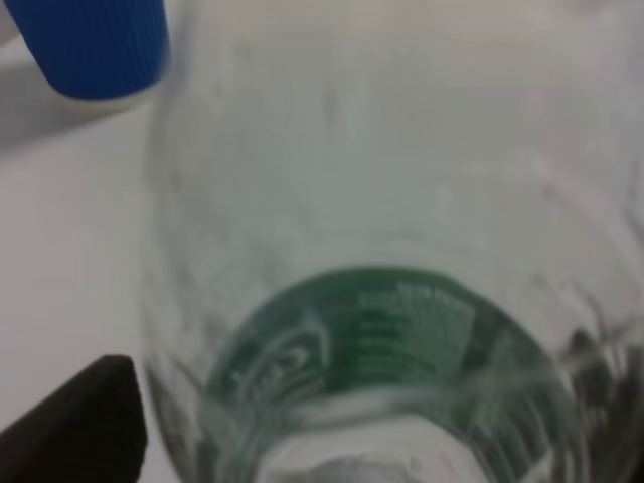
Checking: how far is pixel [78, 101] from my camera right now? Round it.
27cm
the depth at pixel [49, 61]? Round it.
26cm
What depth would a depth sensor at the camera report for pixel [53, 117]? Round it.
28cm
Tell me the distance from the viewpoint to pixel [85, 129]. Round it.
27cm
